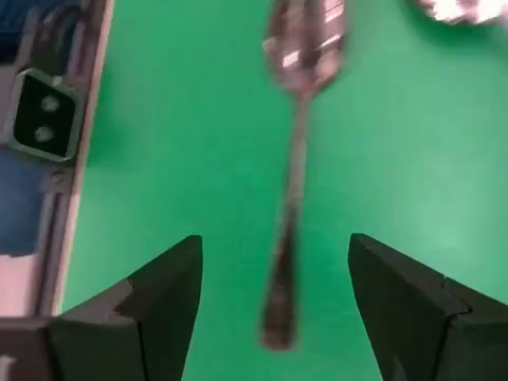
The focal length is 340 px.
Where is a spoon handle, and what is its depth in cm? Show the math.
Position in the image: (279, 308)
Edge pixels: (276, 349), (306, 93)
Size in the image = sqrt((306 - 276)^2 + (349 - 93)^2) = 258 px
Physical size: about 13.8 cm
Depth = focal length * physical size / size in the image = 340 * 13.8 / 258 = 18.2 cm
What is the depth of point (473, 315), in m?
0.059
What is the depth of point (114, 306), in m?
0.061
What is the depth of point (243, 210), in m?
0.190
